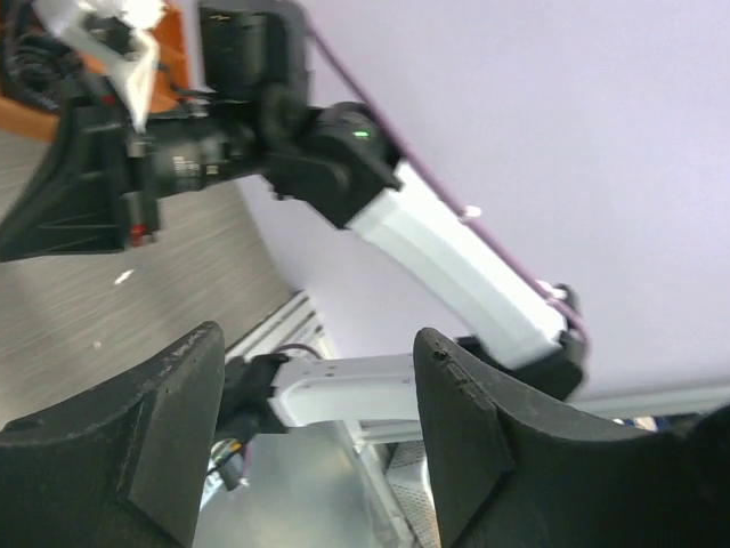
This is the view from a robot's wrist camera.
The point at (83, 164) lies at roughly 288mm from the camera.
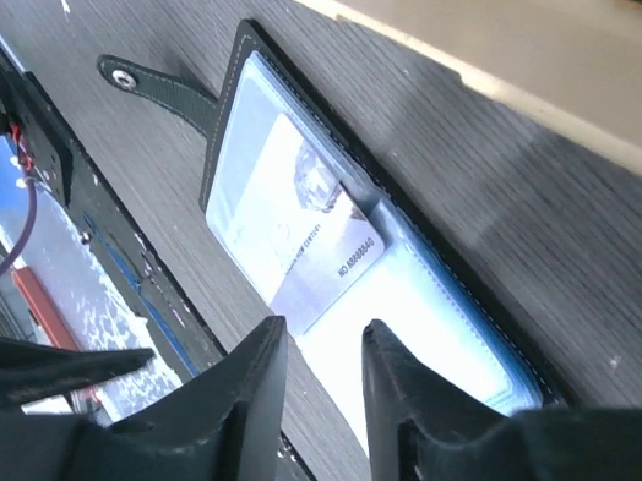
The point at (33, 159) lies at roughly 440mm from the camera.
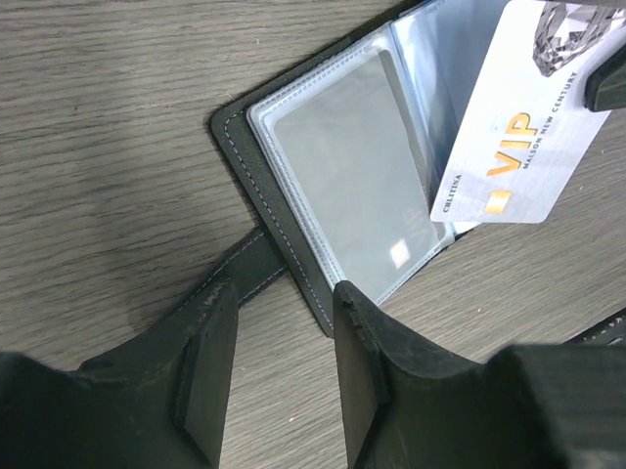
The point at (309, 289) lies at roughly 162mm from the camera.
